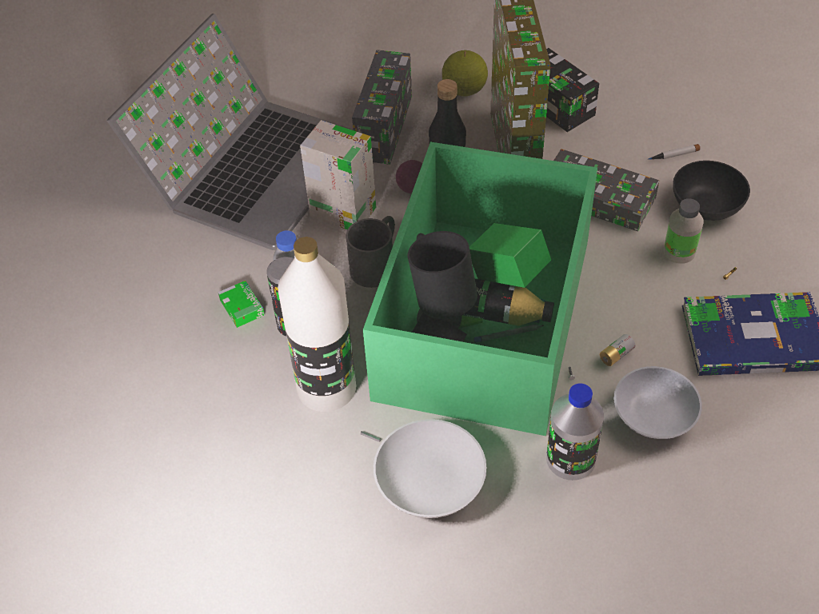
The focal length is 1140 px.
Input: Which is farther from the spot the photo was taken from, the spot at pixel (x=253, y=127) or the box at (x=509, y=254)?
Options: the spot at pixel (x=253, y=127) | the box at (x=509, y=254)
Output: the spot at pixel (x=253, y=127)
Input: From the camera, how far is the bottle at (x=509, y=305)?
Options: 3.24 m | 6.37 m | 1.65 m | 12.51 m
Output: 1.65 m
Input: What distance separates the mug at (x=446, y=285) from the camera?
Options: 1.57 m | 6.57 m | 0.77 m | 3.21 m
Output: 1.57 m
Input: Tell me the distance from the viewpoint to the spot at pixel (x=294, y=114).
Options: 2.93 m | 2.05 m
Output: 2.05 m
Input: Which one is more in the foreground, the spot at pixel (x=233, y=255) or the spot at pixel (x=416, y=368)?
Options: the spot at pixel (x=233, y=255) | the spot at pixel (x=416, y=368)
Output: the spot at pixel (x=416, y=368)
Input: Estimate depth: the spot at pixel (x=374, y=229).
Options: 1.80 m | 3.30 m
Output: 1.80 m
